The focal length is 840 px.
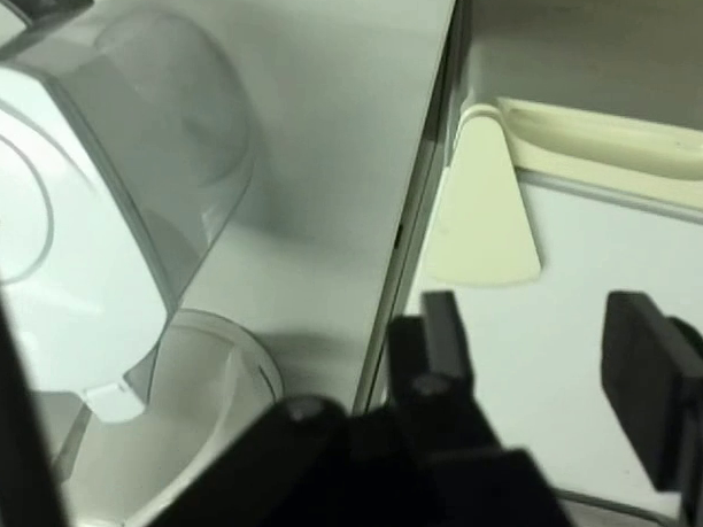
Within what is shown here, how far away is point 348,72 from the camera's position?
2.240ft

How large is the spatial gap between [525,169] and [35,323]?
1.063 feet

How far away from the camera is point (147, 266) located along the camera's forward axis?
1.518 feet

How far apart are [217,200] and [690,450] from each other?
0.537 meters

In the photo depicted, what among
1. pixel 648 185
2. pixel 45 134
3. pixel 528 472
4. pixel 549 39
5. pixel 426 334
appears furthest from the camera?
pixel 549 39

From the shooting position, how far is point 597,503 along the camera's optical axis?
1.989ft

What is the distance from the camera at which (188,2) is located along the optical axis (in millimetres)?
678

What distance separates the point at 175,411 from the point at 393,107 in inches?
11.70

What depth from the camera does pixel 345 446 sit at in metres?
0.116

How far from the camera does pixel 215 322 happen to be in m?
0.773

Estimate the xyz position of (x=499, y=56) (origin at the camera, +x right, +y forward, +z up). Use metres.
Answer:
(0.120, 0.680, 0.168)

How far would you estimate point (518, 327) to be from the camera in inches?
22.26

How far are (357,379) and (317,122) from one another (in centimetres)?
25.3

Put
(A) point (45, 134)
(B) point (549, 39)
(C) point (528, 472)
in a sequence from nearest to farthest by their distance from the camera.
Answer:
(C) point (528, 472) < (A) point (45, 134) < (B) point (549, 39)

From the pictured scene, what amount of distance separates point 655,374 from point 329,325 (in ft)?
2.114

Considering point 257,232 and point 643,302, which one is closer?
point 643,302

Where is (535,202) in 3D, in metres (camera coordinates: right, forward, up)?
(0.120, 0.545, 0.040)

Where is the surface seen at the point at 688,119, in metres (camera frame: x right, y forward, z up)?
(0.245, 0.602, 0.104)

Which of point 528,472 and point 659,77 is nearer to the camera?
point 528,472

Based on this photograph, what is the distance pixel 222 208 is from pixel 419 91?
186mm

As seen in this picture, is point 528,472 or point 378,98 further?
point 378,98

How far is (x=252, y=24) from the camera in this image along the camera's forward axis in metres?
0.679

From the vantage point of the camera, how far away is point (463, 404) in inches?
4.91
